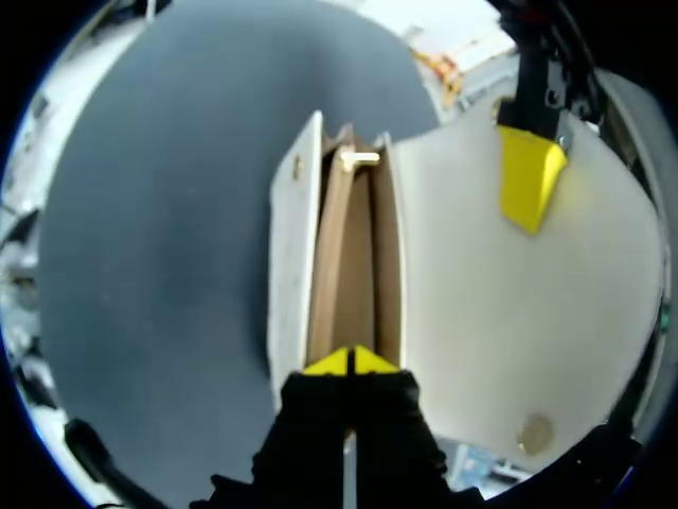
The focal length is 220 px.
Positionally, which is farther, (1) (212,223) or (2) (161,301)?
(1) (212,223)

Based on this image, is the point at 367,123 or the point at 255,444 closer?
the point at 255,444

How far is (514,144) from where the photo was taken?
0.209 ft

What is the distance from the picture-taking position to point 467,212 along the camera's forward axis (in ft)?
0.346

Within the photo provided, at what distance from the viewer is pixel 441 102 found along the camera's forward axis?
2.094m

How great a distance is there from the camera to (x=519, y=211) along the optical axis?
73 millimetres

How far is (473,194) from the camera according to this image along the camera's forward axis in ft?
0.332

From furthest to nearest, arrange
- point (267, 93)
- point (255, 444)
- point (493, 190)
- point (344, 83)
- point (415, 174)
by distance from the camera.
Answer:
point (344, 83)
point (267, 93)
point (255, 444)
point (415, 174)
point (493, 190)

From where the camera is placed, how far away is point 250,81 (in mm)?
198

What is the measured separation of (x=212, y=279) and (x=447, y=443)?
54.2cm

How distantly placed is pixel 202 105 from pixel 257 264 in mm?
199

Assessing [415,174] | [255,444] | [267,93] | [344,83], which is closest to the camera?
[415,174]

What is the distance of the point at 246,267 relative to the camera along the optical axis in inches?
7.49

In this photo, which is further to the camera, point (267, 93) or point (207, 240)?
point (267, 93)

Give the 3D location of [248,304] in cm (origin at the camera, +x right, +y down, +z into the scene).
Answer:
(-9.1, 3.7, 18.8)

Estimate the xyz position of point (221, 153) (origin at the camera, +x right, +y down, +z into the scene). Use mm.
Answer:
(-128, -112, 182)

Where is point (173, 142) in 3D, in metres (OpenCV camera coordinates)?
(-0.178, -0.122, 0.151)

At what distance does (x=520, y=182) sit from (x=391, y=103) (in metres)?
0.380

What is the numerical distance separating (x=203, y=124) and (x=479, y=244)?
27.0 centimetres

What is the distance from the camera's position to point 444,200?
0.117m

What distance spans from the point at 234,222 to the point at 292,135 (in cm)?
12.5

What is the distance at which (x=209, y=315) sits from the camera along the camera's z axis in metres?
0.166
